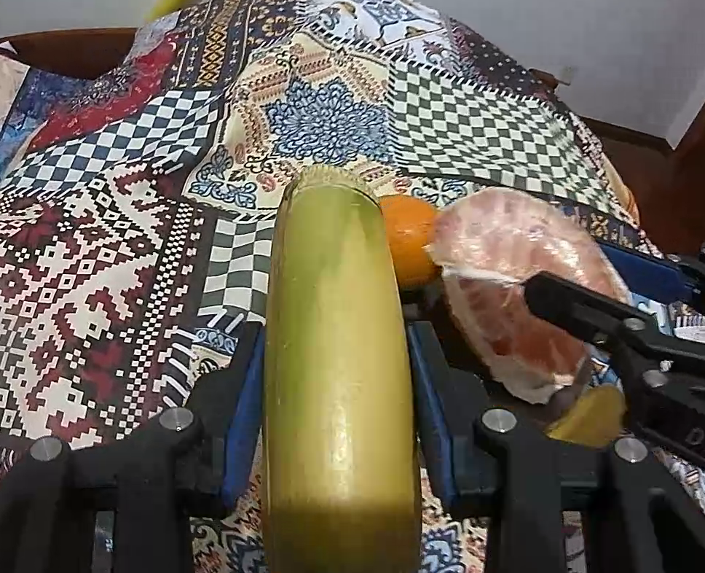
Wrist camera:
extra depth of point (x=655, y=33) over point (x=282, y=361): 48 inches.
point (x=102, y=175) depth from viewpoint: 10 inches.
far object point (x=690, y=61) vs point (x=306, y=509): Point (x=690, y=61).
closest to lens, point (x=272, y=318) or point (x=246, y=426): Point (x=246, y=426).
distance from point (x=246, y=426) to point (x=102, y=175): 10 inches.
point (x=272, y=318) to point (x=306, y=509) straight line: 2 inches.
